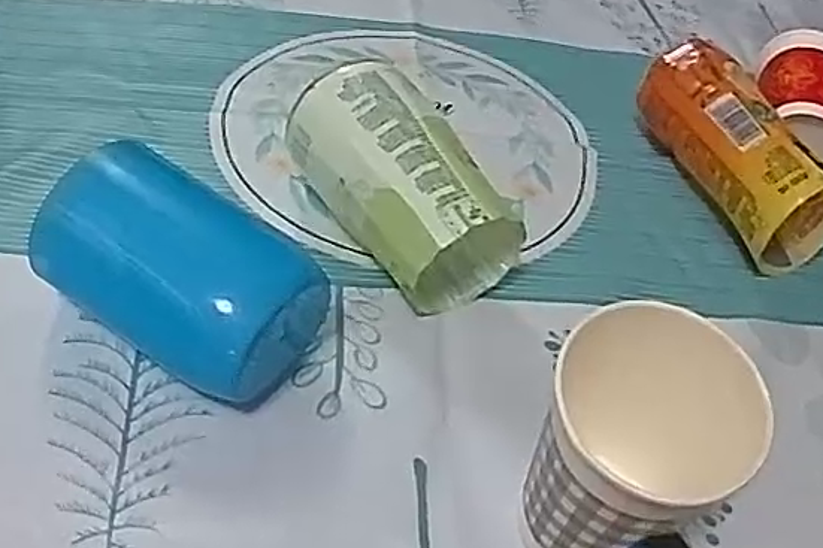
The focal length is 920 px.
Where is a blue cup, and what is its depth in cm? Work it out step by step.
Pixel: (223, 300)
Opposite edges: (54, 188), (302, 355)
Span in the image = sqrt((302 - 54)^2 + (355 - 188)^2) = 299 px
Real span: about 13.9 cm
Distance = focal length * real span / span in the image = 920 * 13.9 / 299 = 42.8 cm
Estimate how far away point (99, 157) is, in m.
0.433
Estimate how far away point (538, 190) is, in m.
0.559
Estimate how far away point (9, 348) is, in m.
0.446
